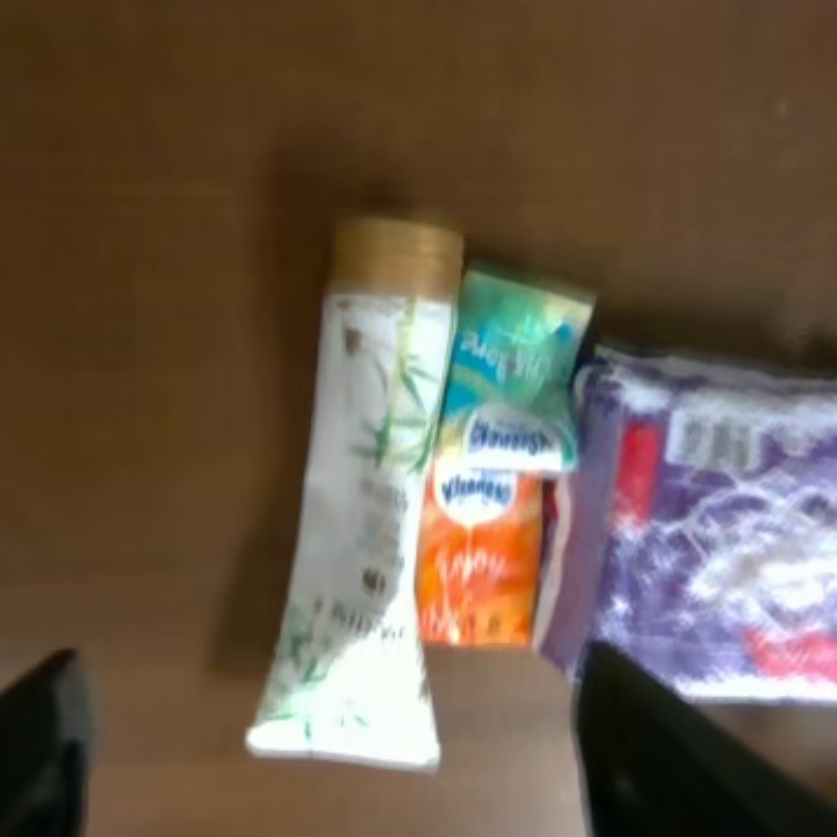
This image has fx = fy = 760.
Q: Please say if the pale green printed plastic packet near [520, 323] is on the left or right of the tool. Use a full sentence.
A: The side of the gripper that the pale green printed plastic packet near [520, 323] is on is the right.
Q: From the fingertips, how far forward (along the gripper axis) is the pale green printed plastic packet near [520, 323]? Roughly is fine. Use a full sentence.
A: The forward offset of the pale green printed plastic packet near [520, 323] from the gripper's fingertips along the gripper's pointing direction is 8in.
